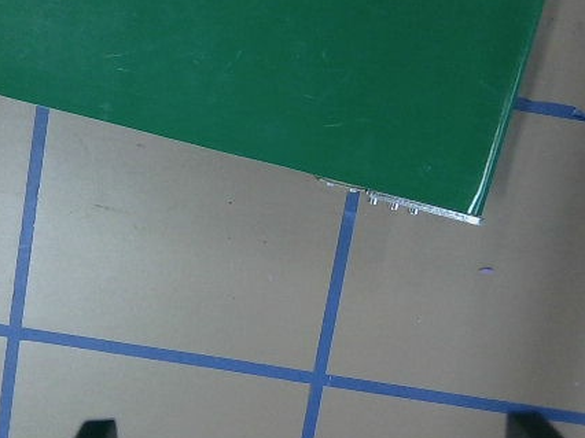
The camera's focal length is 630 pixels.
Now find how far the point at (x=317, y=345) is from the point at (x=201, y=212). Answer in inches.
I'd say 5.6 in.
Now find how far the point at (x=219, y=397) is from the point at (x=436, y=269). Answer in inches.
I'd say 7.9 in.
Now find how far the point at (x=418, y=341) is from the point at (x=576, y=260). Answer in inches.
I'd say 5.5 in.
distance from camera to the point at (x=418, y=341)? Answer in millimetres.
Looks like 515 mm.
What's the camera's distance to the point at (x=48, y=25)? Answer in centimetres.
Looks like 39.6 cm.
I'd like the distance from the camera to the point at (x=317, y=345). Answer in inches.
The camera is 20.2 in from the point at (x=317, y=345).
